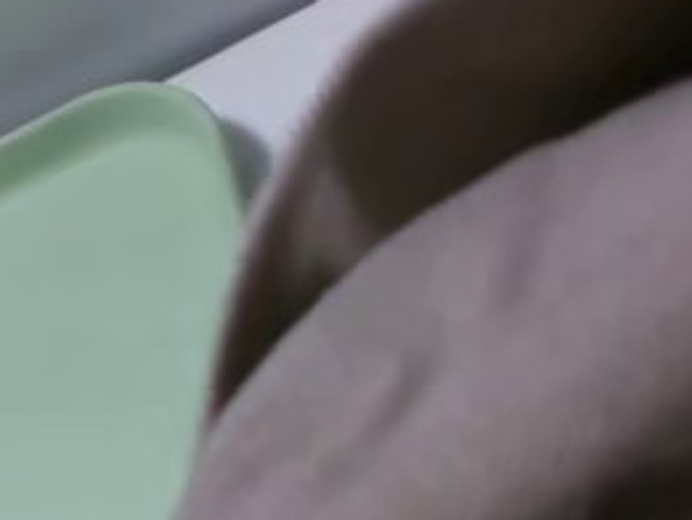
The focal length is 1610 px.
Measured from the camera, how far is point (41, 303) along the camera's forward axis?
0.33 meters

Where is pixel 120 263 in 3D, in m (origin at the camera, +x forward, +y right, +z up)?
(0.328, -0.046, -0.001)

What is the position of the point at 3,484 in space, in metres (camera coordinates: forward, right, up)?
(0.299, -0.064, -0.042)

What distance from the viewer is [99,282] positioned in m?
0.33

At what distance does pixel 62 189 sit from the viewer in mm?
354

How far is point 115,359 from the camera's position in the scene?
30.9 centimetres

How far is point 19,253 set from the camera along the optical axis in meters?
0.34

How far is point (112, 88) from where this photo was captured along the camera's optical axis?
14.18 inches

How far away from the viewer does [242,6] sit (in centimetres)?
36.4

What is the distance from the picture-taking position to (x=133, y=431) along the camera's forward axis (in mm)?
294

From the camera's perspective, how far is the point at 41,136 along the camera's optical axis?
0.36 m

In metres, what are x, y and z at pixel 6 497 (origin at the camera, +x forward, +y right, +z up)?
(0.296, -0.063, -0.044)
